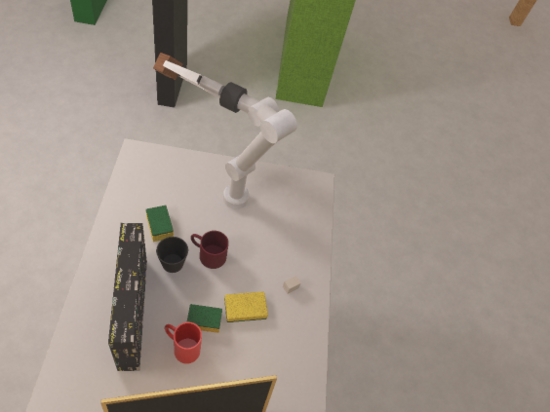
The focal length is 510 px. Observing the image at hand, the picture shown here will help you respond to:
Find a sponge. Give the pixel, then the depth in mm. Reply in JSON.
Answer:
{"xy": [205, 318], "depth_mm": 1333}

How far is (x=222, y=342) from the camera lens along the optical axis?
1.339 m

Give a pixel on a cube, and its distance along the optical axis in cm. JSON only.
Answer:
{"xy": [165, 69], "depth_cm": 144.6}

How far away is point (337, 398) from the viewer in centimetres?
192.5

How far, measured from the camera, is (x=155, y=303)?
4.495ft

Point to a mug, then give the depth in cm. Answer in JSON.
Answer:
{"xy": [214, 246], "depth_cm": 149.0}

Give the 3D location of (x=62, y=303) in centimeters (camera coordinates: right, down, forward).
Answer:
(-82.0, 37.7, 196.6)

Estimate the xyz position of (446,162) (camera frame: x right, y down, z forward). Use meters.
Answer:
(0.885, -0.228, 2.697)

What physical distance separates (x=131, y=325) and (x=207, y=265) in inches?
14.11

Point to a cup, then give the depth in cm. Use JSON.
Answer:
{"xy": [172, 253], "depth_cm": 145.4}

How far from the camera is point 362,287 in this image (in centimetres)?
220.4

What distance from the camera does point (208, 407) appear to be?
1.136m

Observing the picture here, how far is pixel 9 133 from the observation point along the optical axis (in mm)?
2383

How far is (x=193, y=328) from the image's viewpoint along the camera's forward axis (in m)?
1.263

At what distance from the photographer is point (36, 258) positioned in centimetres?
205.3

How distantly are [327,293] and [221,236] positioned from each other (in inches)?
13.36
